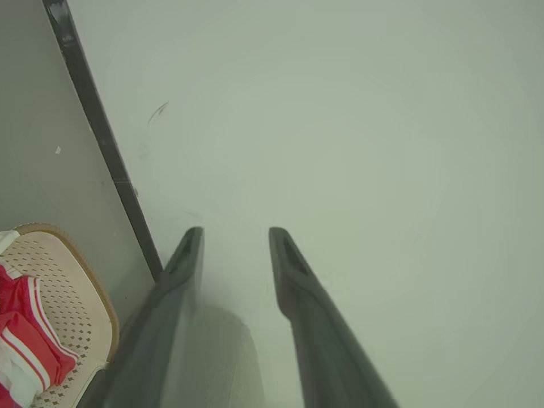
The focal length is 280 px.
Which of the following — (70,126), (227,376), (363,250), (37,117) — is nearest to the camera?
(37,117)

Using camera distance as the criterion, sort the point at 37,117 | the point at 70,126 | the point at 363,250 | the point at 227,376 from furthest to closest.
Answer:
the point at 363,250 → the point at 227,376 → the point at 70,126 → the point at 37,117

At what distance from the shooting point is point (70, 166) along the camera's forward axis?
486 millimetres

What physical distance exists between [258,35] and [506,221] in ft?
1.838

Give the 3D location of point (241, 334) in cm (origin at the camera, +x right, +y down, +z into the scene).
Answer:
(-6.8, 29.6, 62.6)

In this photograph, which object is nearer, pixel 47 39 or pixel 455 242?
pixel 47 39

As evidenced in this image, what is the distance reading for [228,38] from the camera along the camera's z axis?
1.438ft

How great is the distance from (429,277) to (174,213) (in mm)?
608

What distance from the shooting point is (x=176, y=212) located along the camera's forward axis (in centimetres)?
66.1

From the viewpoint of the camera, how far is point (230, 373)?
0.550 meters

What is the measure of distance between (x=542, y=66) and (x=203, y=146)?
1.806 ft

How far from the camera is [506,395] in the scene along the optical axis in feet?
2.795

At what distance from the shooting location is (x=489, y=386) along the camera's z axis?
2.756ft

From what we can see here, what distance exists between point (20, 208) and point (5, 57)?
23.0 cm

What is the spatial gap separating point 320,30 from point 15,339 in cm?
61.5

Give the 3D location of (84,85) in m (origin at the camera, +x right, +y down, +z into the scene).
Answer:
(-0.365, -0.233, 0.492)

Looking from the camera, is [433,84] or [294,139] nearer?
[433,84]

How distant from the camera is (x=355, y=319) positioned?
785 mm

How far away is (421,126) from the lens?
0.478 metres

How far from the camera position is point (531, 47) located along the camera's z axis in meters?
0.390

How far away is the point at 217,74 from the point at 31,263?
41.9cm

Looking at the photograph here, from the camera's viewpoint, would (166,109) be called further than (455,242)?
No

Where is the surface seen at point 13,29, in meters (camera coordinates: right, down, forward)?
(-0.391, -0.268, 0.354)
